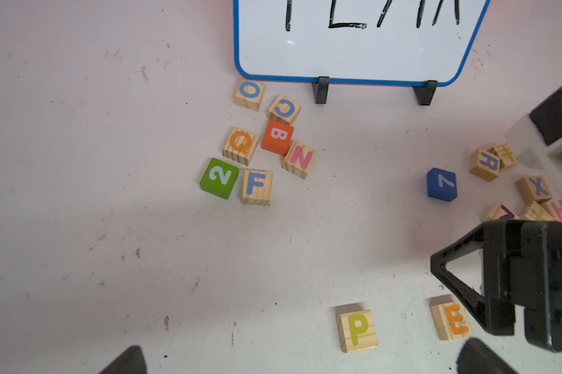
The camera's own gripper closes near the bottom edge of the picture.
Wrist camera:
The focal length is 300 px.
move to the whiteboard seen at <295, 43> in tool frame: Right 0.7 cm, up 7.7 cm and forward 31.6 cm.
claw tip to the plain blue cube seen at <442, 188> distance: 31.1 cm.
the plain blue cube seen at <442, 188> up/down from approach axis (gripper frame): Down 6.3 cm.
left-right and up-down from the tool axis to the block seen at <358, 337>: Right 5.9 cm and down 13.5 cm.
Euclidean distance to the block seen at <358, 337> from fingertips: 18.9 cm.
